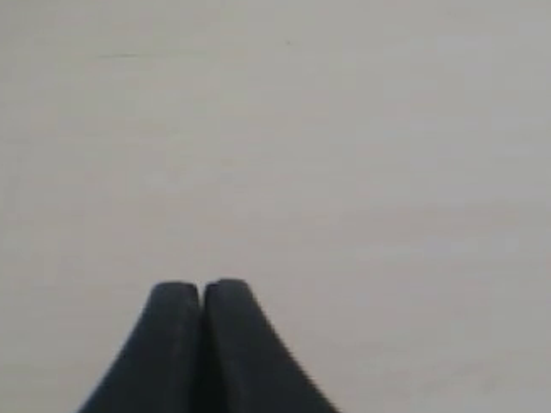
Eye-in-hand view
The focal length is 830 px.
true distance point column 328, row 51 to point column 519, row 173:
16.3 centimetres
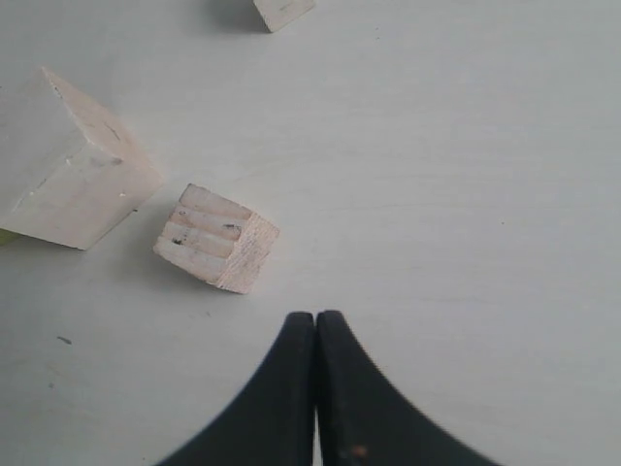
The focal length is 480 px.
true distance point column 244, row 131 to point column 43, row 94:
13.3 centimetres
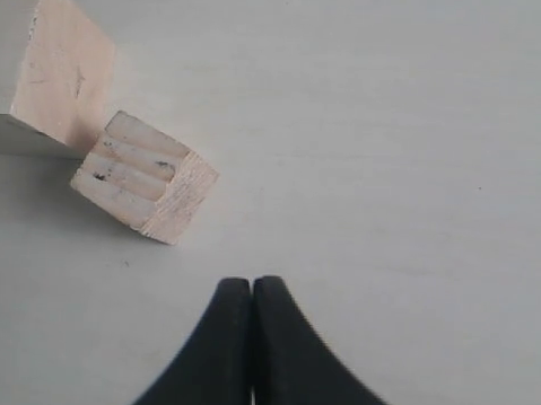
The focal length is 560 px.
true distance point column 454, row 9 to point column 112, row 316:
26.3 centimetres
